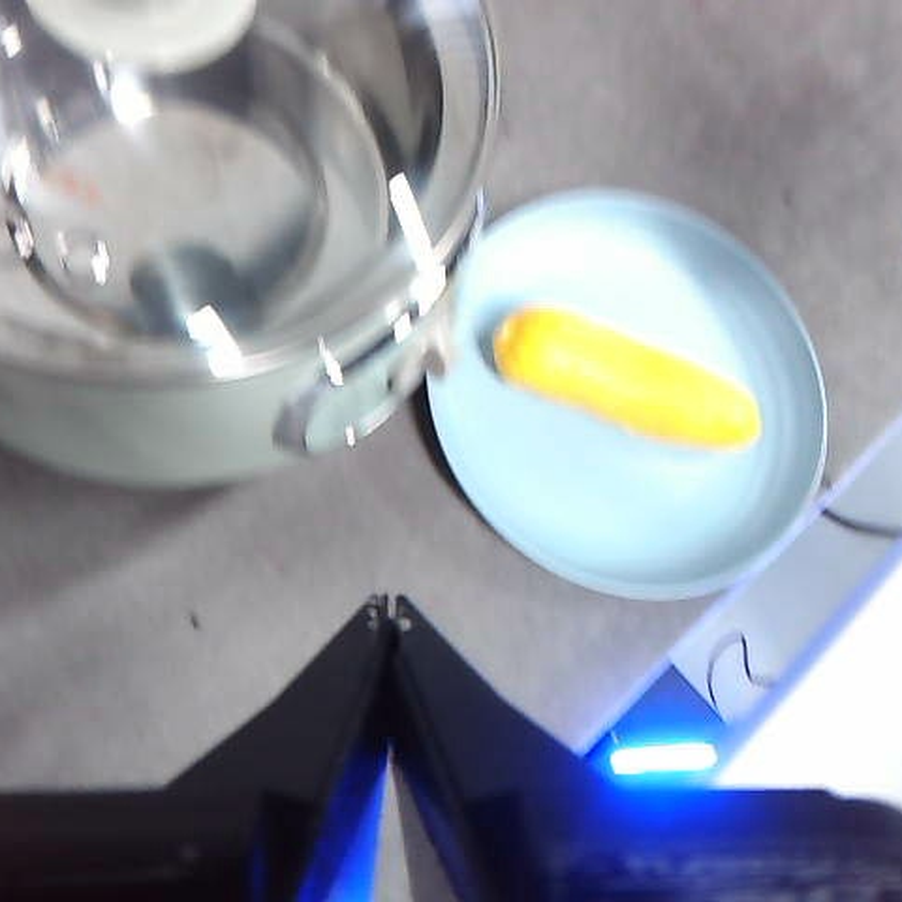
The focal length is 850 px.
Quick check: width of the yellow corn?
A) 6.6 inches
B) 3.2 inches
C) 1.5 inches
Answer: C
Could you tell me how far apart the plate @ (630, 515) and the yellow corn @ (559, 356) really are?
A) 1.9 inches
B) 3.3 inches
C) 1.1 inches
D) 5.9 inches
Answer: B
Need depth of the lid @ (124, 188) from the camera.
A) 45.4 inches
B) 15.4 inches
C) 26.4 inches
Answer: B
